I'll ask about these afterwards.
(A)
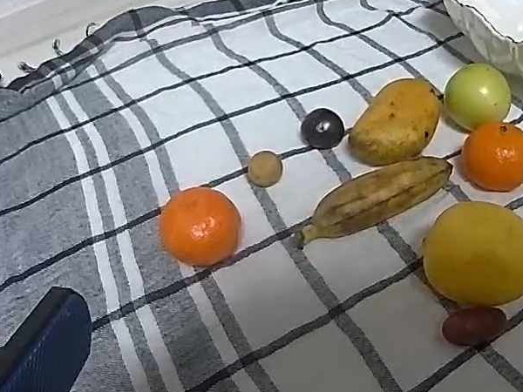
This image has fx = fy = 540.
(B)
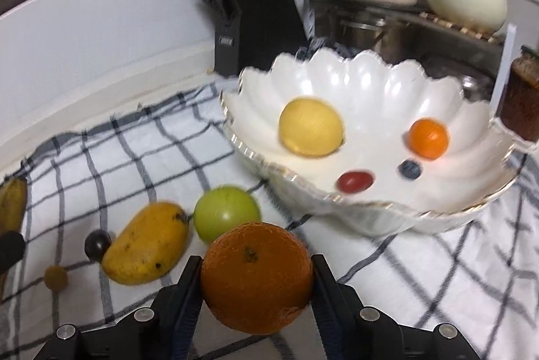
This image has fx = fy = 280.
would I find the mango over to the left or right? left
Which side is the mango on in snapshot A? right
